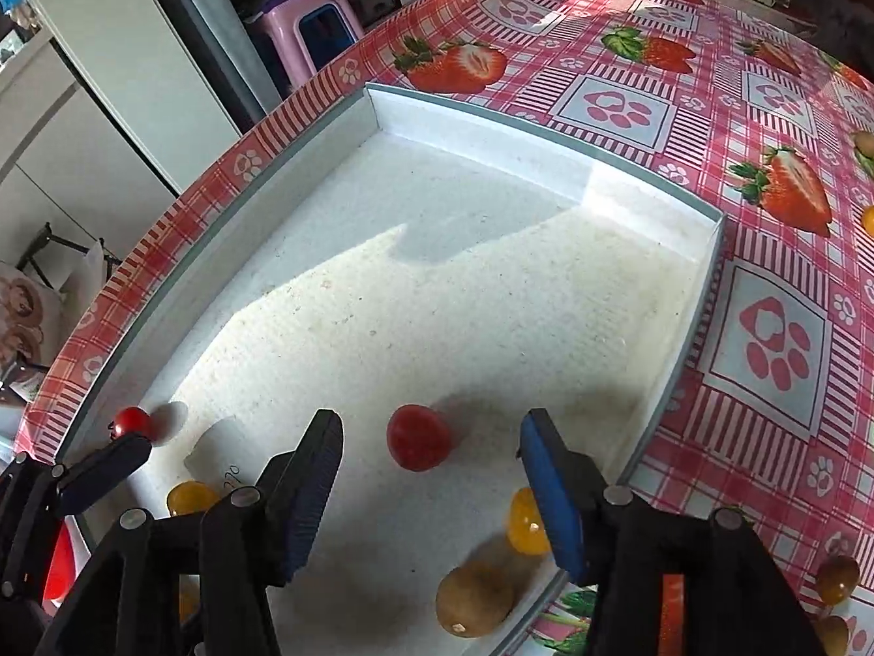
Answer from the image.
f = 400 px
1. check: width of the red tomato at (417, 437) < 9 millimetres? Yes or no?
No.
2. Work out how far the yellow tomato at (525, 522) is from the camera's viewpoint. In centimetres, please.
Around 11.3 centimetres.
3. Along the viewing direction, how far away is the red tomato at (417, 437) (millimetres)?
Around 129 millimetres.
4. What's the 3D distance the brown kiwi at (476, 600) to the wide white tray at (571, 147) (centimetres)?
Around 18.4 centimetres.
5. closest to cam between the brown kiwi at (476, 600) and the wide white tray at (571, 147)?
The brown kiwi.
